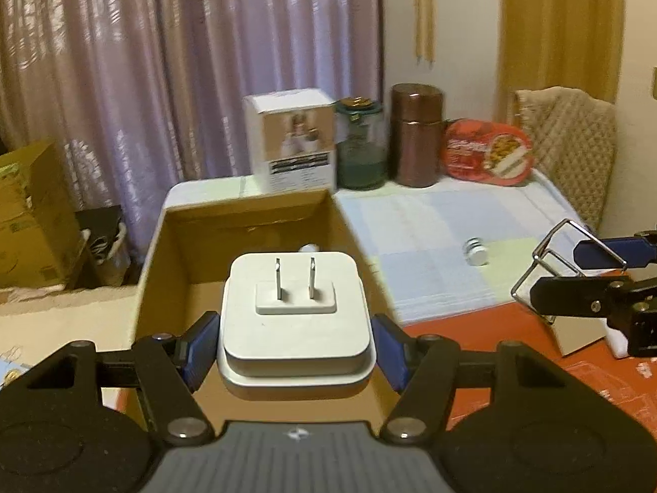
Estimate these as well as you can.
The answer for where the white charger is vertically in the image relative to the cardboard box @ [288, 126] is down.
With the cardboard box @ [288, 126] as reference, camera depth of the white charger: closer.
